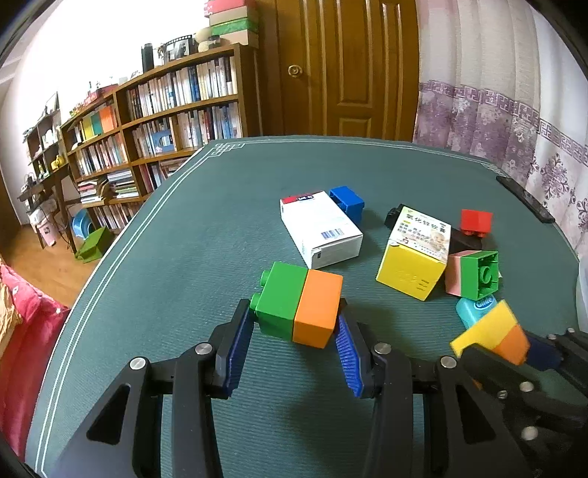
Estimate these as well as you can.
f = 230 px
| point (262, 215) distance to camera (cm) | 24.9 |
| farther of point (394, 334) and point (350, 219) | point (350, 219) |
| farther one between point (306, 329) and point (218, 167) | point (218, 167) |
| point (272, 332) camera distance (cm) | 11.6 |
| depth reading for point (325, 408) (cm) | 10.3 |
| 3D distance between point (218, 167) and point (350, 219) (cm) | 26.4 |
